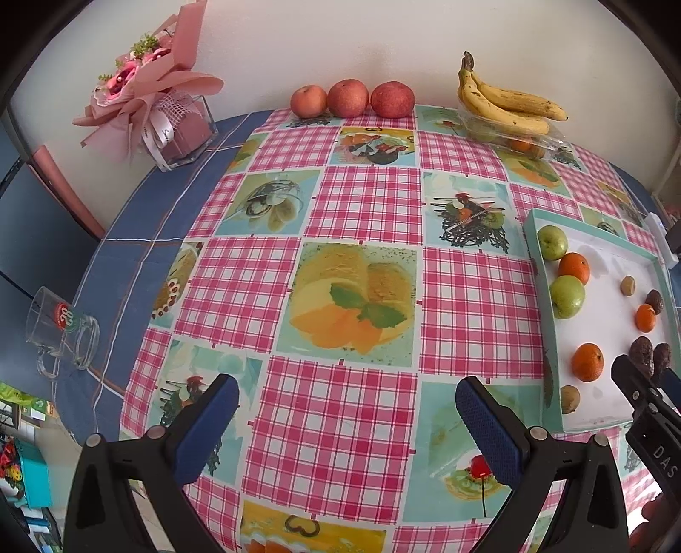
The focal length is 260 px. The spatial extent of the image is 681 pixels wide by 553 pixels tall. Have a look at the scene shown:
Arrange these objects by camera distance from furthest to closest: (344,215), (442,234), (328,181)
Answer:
(328,181) → (344,215) → (442,234)

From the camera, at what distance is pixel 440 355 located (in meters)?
0.199

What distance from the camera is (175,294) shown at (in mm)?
255

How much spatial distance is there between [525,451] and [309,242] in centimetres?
24.8

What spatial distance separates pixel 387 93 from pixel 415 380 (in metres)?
0.429

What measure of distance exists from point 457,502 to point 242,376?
0.676 ft

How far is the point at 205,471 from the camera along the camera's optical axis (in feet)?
0.540

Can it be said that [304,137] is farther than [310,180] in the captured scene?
Yes

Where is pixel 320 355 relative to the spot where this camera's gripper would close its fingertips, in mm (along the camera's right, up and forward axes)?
(-20, -11, 80)

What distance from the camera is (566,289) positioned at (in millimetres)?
170

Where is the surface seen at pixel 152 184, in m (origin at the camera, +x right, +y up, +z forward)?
(-0.393, 0.235, 0.388)

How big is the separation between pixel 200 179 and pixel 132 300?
22.6 cm

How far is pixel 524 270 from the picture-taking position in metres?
0.222

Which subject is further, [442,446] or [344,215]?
[344,215]

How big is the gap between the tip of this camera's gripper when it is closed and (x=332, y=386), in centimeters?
7.5

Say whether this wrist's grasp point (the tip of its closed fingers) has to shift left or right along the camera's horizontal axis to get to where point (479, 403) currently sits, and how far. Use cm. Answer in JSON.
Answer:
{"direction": "right", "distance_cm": 5.0}

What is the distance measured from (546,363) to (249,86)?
0.689 m

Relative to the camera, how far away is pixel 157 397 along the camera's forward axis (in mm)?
199

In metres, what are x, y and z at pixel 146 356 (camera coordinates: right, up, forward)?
(-0.220, -0.063, 0.224)

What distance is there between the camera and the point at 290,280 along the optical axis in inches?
9.64

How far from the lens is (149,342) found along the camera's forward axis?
0.231 m

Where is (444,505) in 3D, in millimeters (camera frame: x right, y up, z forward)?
(75, -154, 140)

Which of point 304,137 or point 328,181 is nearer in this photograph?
point 328,181

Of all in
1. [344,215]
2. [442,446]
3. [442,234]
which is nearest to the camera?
[442,446]

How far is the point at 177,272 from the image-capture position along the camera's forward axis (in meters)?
0.269

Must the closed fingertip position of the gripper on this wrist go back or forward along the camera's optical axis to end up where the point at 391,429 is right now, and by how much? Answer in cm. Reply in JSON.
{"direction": "forward", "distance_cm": 4.6}

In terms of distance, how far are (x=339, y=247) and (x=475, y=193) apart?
182mm
